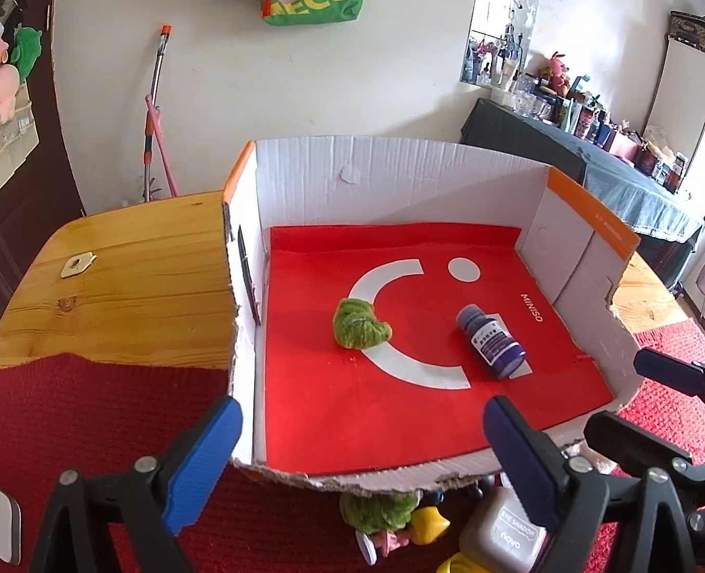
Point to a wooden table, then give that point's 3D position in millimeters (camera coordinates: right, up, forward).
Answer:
[134,273], at (-222, 17, 268)

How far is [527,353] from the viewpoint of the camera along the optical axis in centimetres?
21.7

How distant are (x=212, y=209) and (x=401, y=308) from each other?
10.34 inches

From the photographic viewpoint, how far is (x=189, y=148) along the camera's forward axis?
1.098 metres

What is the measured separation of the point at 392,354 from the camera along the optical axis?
21.3cm

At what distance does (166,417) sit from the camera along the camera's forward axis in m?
0.167

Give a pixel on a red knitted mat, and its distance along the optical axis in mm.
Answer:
[102,417], 156 mm

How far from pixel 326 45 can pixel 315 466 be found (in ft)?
4.110

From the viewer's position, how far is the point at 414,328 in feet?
0.764

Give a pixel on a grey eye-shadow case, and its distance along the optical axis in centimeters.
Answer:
[504, 534], 11.3 centimeters

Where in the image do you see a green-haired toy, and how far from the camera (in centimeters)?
[388,518], 11.7 centimeters

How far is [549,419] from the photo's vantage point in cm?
17.0

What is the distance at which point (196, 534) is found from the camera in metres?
0.118

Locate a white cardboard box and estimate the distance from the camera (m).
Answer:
(403,179), 0.263 m

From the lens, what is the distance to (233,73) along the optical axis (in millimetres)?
929

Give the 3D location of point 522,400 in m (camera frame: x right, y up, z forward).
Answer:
(0.117, -0.077, 0.185)

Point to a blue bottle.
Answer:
(491, 340)

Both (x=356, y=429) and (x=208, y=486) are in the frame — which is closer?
(x=208, y=486)

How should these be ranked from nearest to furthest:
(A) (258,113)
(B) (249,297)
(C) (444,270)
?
(B) (249,297) < (C) (444,270) < (A) (258,113)

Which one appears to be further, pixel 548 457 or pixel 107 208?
pixel 107 208

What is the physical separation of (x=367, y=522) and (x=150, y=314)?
23.2 cm

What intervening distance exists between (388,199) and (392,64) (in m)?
1.073

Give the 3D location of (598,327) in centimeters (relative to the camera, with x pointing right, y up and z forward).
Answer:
(20.7, -3.1, 20.6)
